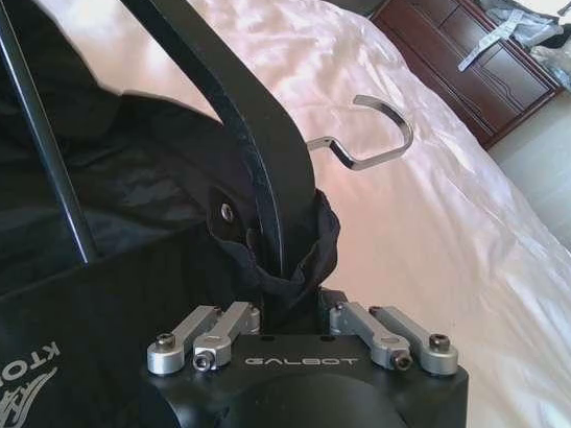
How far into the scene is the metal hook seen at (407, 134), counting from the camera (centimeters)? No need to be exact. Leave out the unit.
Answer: 80
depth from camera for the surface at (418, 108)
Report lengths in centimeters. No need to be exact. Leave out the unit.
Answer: 105
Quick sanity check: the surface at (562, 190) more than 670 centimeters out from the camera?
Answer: no
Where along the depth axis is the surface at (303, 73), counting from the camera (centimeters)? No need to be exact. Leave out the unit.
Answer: 68
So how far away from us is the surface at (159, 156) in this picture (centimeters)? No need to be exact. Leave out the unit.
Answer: 32
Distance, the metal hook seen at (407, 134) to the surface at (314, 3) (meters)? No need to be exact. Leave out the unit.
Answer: 0.50
